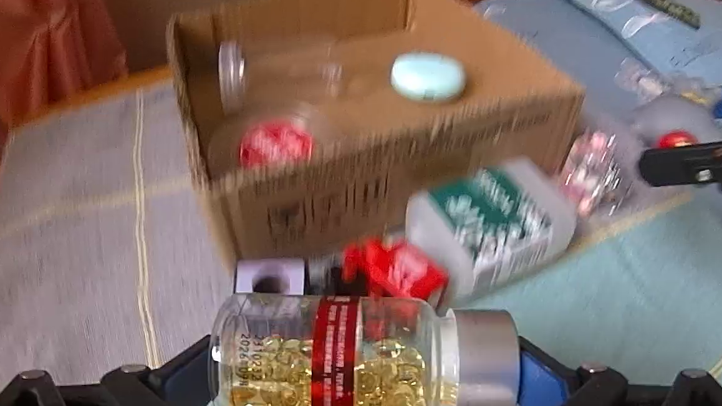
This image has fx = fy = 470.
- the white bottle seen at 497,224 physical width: 6.5 cm.
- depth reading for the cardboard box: 26.2 cm.
